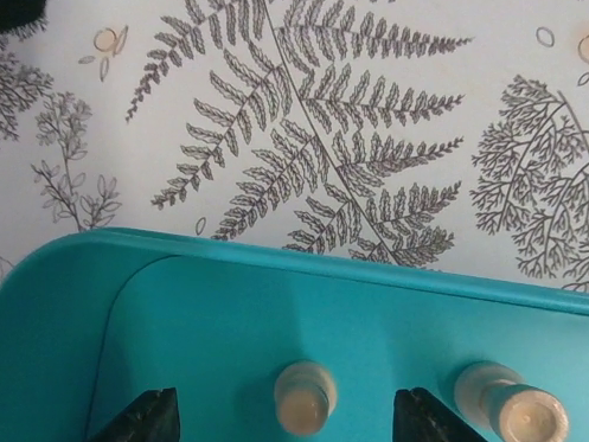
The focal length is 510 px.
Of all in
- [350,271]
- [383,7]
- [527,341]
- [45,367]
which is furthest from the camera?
[383,7]

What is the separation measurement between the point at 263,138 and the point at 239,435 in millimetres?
83

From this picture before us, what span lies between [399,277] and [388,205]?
0.202ft

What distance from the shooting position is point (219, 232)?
0.483 feet

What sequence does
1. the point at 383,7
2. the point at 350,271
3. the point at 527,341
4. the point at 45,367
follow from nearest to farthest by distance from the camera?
the point at 350,271
the point at 45,367
the point at 527,341
the point at 383,7

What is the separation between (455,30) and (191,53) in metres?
0.08

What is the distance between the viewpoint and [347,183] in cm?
14.7

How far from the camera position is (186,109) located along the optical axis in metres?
0.15

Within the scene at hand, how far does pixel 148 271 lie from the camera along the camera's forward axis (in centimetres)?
14.5

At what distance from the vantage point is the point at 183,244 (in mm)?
89

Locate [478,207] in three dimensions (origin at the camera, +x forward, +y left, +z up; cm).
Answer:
(14.3, -5.1, 0.4)

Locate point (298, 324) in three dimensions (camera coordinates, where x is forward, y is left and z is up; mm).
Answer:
(140, -1, -28)

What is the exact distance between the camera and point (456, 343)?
13.6cm

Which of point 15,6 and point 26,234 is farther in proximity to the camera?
point 26,234

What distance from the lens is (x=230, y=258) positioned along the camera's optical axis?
0.292 feet

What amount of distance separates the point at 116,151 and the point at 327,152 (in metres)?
0.06

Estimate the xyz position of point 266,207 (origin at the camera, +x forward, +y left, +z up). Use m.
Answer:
(0.147, 0.008, 0.004)

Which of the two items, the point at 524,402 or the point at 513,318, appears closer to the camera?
the point at 524,402

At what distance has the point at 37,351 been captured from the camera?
0.10m

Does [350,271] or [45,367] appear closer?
[350,271]

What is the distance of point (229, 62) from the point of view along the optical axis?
0.511 feet

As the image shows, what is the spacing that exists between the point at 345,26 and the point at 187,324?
0.10m

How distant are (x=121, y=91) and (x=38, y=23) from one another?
3.8 cm
